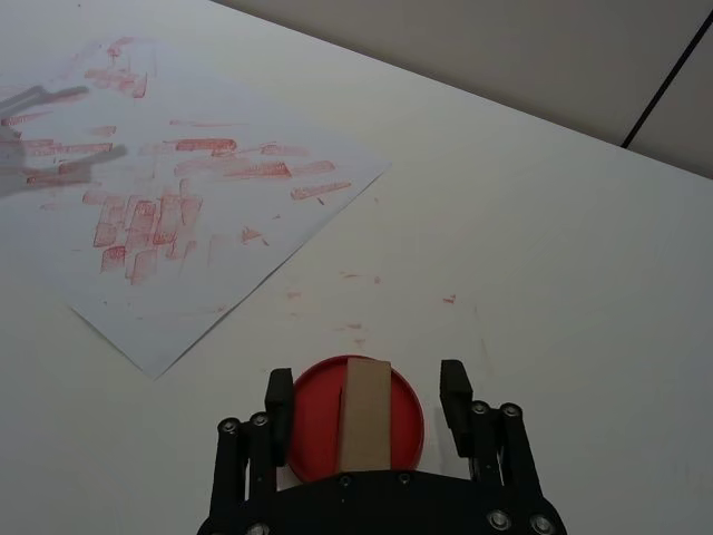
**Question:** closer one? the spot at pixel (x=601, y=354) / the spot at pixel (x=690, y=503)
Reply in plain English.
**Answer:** That would be the spot at pixel (x=690, y=503).

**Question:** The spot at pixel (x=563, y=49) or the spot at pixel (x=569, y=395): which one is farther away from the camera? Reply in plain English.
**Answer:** The spot at pixel (x=563, y=49) lies farther out.

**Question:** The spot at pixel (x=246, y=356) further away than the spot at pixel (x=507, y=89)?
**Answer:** nope

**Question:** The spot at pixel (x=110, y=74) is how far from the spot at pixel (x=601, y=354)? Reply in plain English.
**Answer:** Roughly 16.4 inches in a straight line.

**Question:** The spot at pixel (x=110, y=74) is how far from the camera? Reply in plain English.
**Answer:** 14.2 inches or so.

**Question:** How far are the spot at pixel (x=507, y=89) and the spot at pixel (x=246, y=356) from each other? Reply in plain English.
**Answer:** About 13.3 inches apart.

